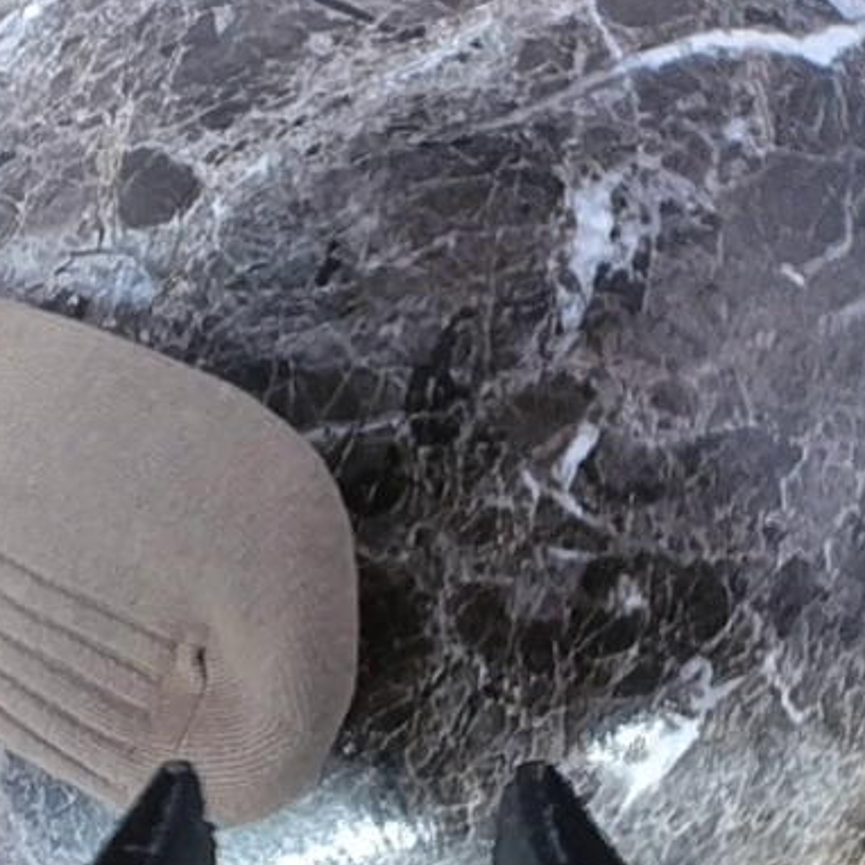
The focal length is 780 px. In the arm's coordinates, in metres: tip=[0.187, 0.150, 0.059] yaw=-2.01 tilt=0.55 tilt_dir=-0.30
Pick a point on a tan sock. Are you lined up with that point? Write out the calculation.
Tan sock: at (48, 519)
Where the gripper would land: (384, 692)
Gap right in the picture ≈ -0.058 m
Gap up in the picture ≈ 0.030 m
Picture right, in the arm's axes = (cos(yaw), sin(yaw)) = (cos(-2.01), sin(-2.01)) = (-0.425, -0.905)
Picture up, in the arm's axes = (-sin(yaw), cos(yaw)) = (0.905, -0.425)
Move = gap right × picture right + gap up × picture up = -0.058 × (-0.425, -0.905) + 0.030 × (0.905, -0.425) = (0.052, 0.040) m
Target = tip + move = (0.187, 0.150) + (0.052, 0.040) = (0.239, 0.190) m
Length of the move = √(0.052² + 0.040²) = 0.066 m
Lined up (within 0.02 m)? 0.066 ≥ 0.02, so no
